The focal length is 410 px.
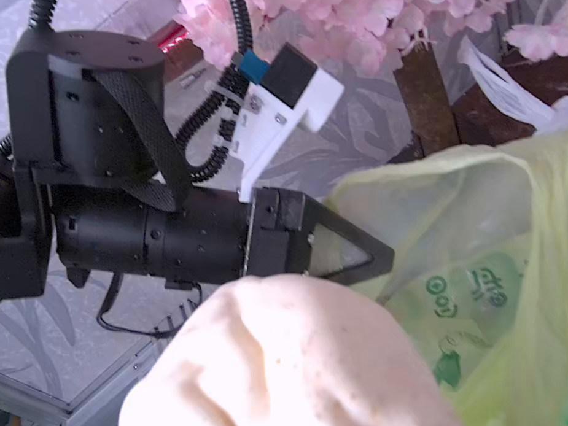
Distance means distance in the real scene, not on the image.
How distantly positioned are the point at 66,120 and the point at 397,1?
0.308m

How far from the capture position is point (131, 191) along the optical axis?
0.730 ft

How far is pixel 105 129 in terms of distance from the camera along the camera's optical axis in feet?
0.649

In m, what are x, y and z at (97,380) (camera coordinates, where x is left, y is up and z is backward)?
(0.340, -0.288, -0.741)

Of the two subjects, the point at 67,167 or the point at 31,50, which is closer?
the point at 31,50

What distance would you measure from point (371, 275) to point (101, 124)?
0.598 feet

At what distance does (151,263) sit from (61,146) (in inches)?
2.94

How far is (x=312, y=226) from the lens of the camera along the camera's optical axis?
0.831 feet

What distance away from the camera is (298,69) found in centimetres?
25.0

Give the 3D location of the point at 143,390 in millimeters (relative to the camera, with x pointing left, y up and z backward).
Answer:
(26, -31, -76)

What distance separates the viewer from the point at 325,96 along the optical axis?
253mm

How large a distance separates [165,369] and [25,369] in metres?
0.755

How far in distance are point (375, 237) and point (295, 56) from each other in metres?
0.120

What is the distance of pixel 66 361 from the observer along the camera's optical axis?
0.702 m

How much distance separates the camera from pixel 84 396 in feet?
2.430

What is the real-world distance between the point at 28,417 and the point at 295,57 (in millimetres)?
743

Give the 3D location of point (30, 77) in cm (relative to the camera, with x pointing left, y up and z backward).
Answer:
(11.2, 5.5, -18.3)

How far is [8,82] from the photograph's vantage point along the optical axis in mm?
182

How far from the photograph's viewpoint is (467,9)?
406 millimetres
